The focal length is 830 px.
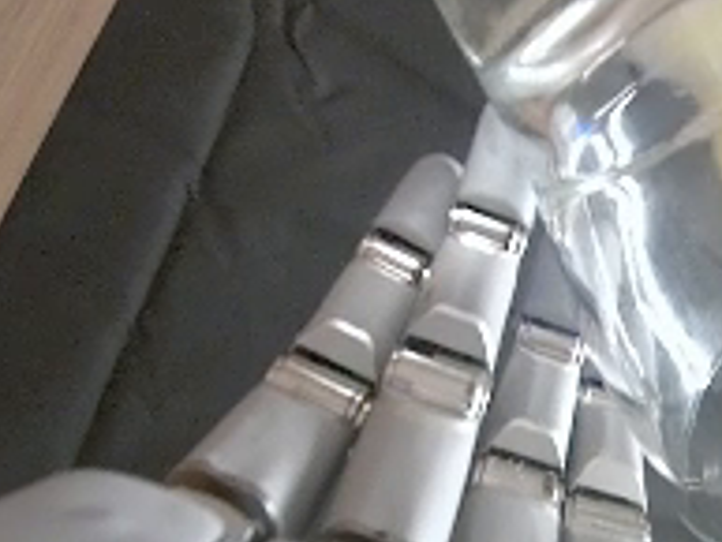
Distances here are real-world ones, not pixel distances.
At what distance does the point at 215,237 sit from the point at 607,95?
42.0 cm

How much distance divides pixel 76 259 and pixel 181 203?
61 mm

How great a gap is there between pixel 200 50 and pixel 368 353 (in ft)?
1.430

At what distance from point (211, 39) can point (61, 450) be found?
0.228m

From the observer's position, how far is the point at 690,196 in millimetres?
114

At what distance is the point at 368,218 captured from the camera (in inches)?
20.90

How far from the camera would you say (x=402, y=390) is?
11.5cm

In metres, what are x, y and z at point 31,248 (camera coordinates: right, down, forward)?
(-0.166, -0.006, 0.510)

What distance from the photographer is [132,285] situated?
513mm

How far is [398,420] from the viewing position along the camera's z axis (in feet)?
0.370

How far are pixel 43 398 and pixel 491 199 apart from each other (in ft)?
1.349

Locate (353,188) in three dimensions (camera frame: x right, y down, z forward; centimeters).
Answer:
(0.1, -4.4, 53.2)

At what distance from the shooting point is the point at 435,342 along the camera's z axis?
0.400ft

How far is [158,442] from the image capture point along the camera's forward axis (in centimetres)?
50.9

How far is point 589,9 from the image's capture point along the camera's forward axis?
115 mm

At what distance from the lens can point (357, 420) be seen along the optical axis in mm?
115

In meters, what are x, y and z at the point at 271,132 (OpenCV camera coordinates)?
(-0.045, -0.071, 0.530)
